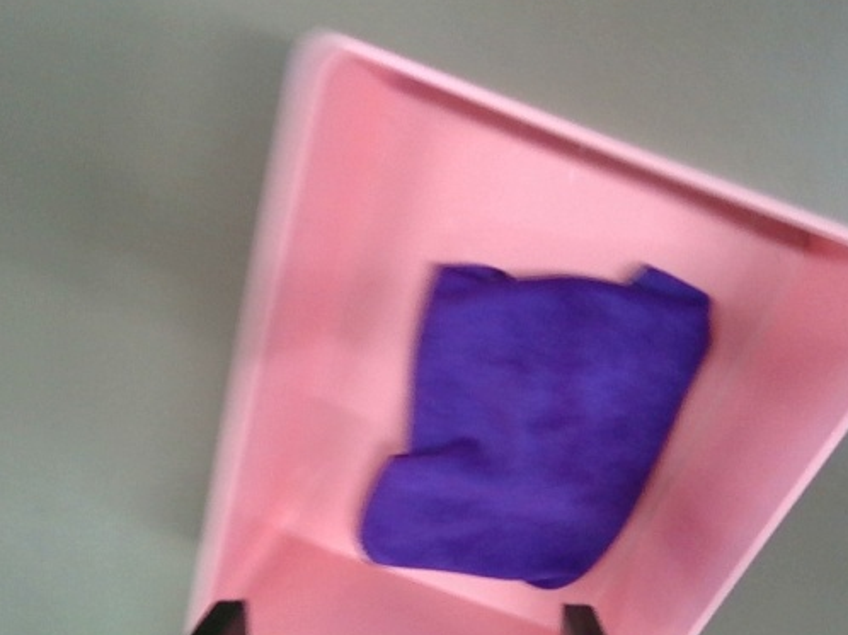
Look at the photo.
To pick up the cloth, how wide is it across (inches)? About 5.7 inches.
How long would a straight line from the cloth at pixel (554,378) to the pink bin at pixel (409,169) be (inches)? About 5.2 inches.
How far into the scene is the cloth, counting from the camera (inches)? About 13.9 inches.
